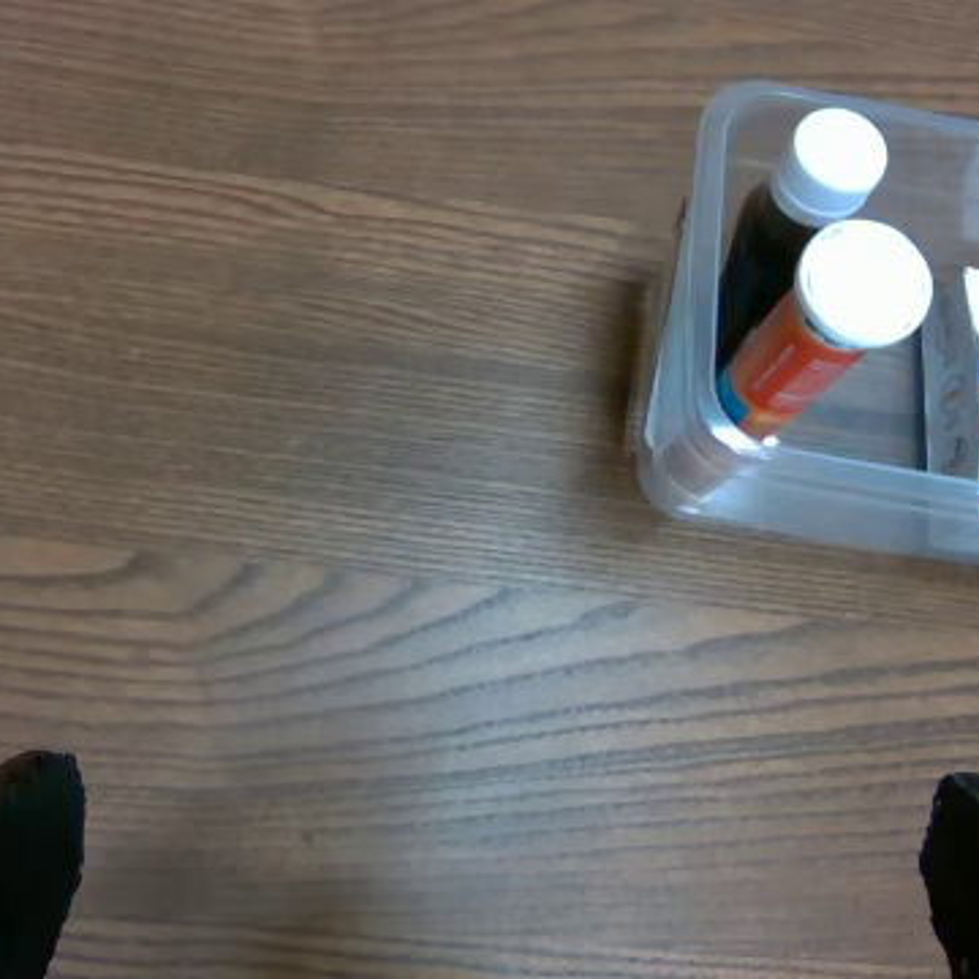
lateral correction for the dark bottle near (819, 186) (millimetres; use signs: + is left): -93
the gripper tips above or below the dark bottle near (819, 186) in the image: below
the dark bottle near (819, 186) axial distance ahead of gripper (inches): 8
